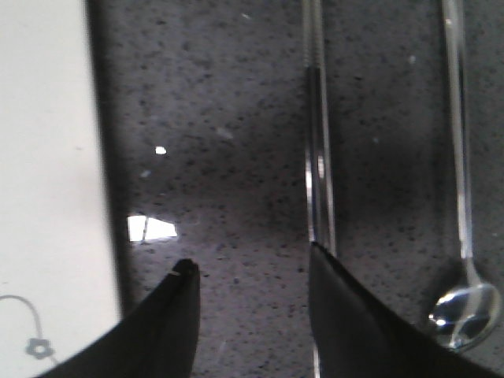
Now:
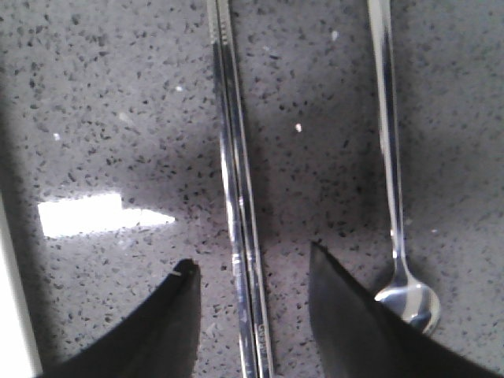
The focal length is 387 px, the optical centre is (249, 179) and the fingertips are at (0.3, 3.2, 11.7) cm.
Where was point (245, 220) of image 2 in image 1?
[324, 225]
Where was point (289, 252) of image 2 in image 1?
[362, 255]
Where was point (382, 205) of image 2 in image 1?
[449, 211]
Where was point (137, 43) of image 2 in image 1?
[238, 67]
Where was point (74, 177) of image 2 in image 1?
[172, 186]
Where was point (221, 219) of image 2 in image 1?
[300, 224]
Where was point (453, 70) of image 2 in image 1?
out of view
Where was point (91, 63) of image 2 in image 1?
[197, 84]
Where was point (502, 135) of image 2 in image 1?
out of view
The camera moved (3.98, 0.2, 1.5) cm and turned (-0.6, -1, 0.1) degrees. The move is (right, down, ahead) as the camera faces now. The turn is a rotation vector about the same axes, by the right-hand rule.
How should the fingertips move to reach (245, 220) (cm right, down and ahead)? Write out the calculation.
Match in image 1: (324, 225)
Lens distortion: small
Corrected for the turn = (324, 225) rotated by (0.6, 1, -0.1) degrees = (331, 221)
Parallax in x = 331 - 245 = 86 px
Pixels from centre = 331 - 249 = 82 px
Depth = (focal length * move right - pixels from centre * move ahead) / parallax = (387 * 3.98 - 82 * 1.5) / 86 = (1540.26 - 123) / 86 = 1417.26 / 86 = 16.5 cm
Right of the camera = (x - centre x) * depth / focal length = (245 - 249) * 16.5 / 387 = -0.2 cm
Down from the camera = (y - centre y) * depth / focal length = (220 - 179) * 16.5 / 387 = 1.7 cm
Offset = (right, down, depth) - fingertips = (-0.2, 1.7, 16.5) - (0.3, 3.2, 11.7) = (-0.5, -1.5, 4.8) cm
Between the fingers? no
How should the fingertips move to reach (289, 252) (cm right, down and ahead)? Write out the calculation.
Match in image 1: (362, 255)
Lens distortion: small
Corrected for the turn = (362, 255) rotated by (0.6, 1, -0.1) degrees = (369, 251)
Parallax in x = 369 - 289 = 80 px
Pixels from centre = 369 - 249 = 120 px
Depth = (focal length * move right - pixels from centre * move ahead) / parallax = (387 * 3.98 - 120 * 1.5) / 80 = (1540.26 - 180) / 80 = 1360.26 / 80 = 17.0 cm
Right of the camera = (x - centre x) * depth / focal length = (289 - 249) * 17.0 / 387 = 1.8 cm
Down from the camera = (y - centre y) * depth / focal length = (252 - 179) * 17.0 / 387 = 3.2 cm
Offset = (right, down, depth) - fingertips = (1.8, 3.2, 17.0) - (0.3, 3.2, 11.7) = (1.5, 0.0, 5.3) cm
Between the fingers? no
